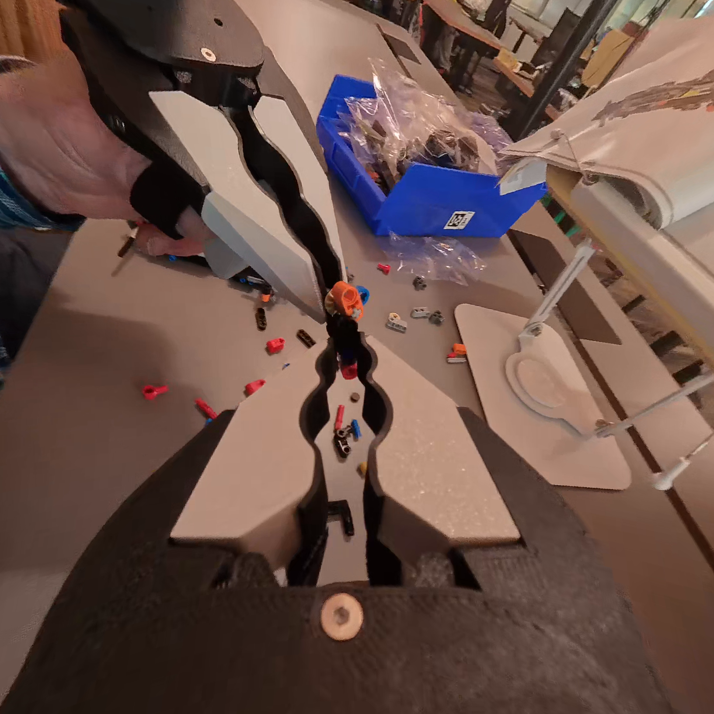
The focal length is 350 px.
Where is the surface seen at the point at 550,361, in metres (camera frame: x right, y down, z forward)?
(0.235, 0.007, 0.440)

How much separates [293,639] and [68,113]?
8.06 inches

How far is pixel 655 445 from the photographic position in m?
0.423

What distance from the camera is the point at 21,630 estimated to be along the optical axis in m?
0.155

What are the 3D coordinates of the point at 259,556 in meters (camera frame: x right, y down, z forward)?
(-0.017, 0.034, 0.057)

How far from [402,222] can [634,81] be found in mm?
250

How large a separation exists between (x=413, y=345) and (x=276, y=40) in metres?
0.879

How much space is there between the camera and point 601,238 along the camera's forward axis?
0.299 m

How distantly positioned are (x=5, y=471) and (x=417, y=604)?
0.824ft

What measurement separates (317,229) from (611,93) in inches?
15.62

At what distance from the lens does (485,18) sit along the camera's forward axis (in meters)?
4.443

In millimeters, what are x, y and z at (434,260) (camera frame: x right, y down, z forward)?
(100, -124, 472)

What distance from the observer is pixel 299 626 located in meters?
0.046

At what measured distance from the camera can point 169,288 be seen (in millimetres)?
306

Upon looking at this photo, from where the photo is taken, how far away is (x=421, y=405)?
9.5cm

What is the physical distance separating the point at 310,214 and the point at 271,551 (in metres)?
0.134

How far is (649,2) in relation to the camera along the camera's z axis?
488.7cm

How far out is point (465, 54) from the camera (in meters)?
3.866
